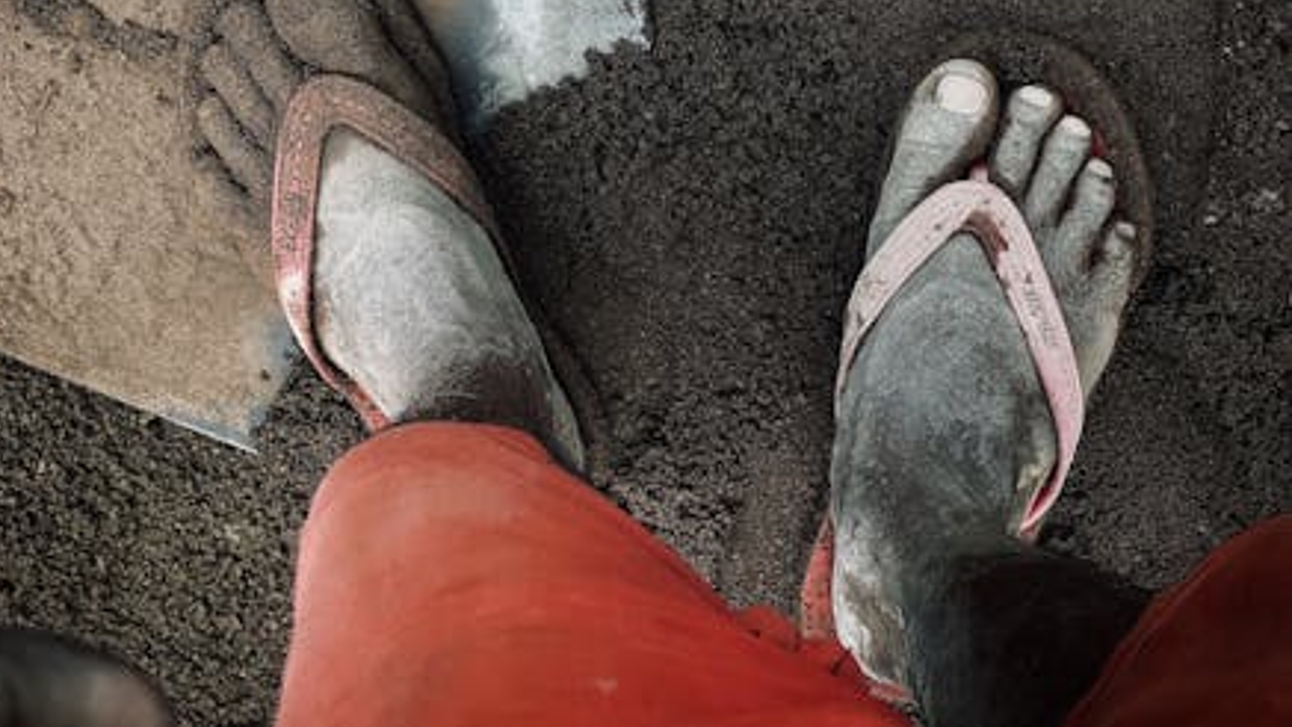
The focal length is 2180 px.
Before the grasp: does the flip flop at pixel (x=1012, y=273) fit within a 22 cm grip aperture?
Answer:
Yep.
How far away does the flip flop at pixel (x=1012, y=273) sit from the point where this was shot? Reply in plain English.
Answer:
It's 86.0 cm away.
